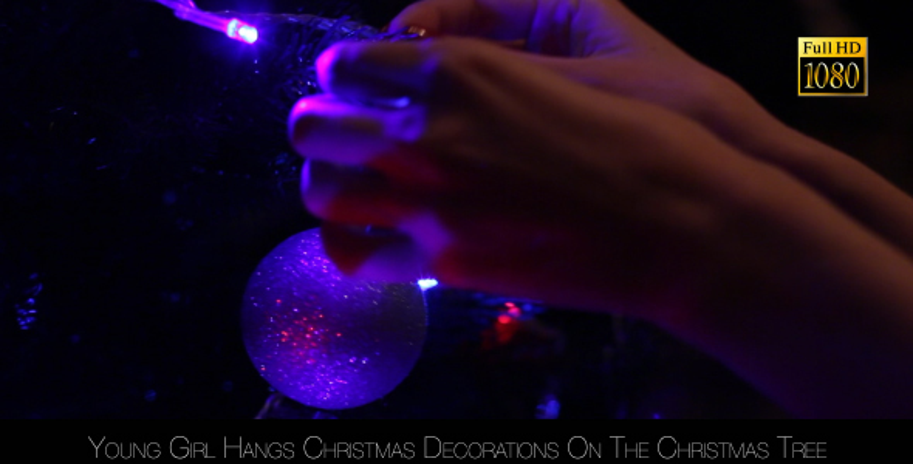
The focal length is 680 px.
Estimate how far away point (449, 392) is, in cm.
26.6
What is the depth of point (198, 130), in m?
0.23
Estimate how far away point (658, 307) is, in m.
0.19
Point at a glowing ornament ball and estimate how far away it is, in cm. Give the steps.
Position in the image: (328, 327)
Opposite edges: (246, 290), (412, 367)
Apparent span = √((412 - 246)² + (367 - 290)²) = 183 px
Physical span ≈ 6.0 cm
Distance from the camera = focal length · physical span / apparent span = 680 · 6.0 / 183 = 22.3 cm
